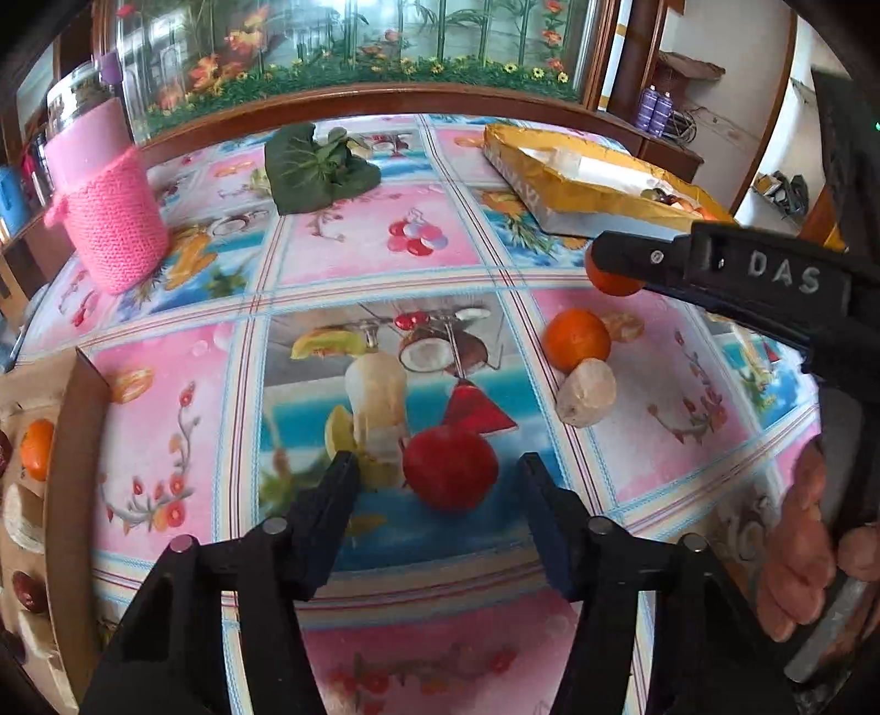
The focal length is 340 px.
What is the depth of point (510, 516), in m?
0.119
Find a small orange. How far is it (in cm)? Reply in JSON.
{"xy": [576, 336], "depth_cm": 14.3}
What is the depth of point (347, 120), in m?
0.348
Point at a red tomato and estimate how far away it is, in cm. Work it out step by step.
Location: (450, 467)
Edge pixels: (402, 467), (498, 467)
Size in the image = 498 - 402 = 96 px
True size ≈ 3.2 cm
Distance from the camera = focal length × true size / size in the image = 340 × 3.2 / 96 = 11.3 cm
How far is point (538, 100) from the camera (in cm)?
89.3
